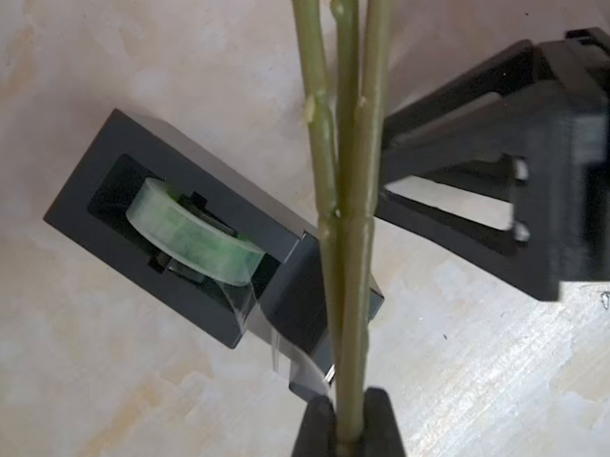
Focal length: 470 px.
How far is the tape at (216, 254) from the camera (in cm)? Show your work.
Actual size ≈ 4.5 cm
Edge pixels: (134, 198), (251, 277)
Size in pixels = √((251 − 134)² + (277 − 198)²) = 141 px
Distance = focal length × actual size ÷ size in pixels = 470 × 4.5 ÷ 141 = 15.0 cm
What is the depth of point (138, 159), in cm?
15.8
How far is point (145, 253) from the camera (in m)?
0.158
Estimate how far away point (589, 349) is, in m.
0.225
